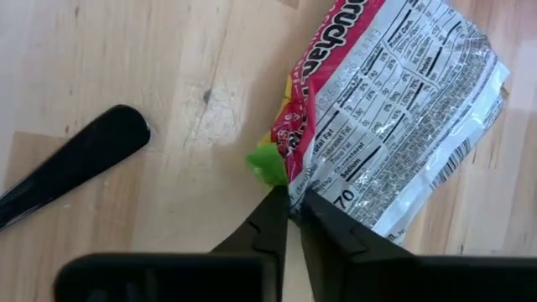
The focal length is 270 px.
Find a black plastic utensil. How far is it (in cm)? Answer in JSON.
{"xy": [71, 170], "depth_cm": 8.5}
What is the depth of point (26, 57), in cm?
7.9
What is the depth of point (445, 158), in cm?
11.4
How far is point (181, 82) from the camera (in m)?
0.10
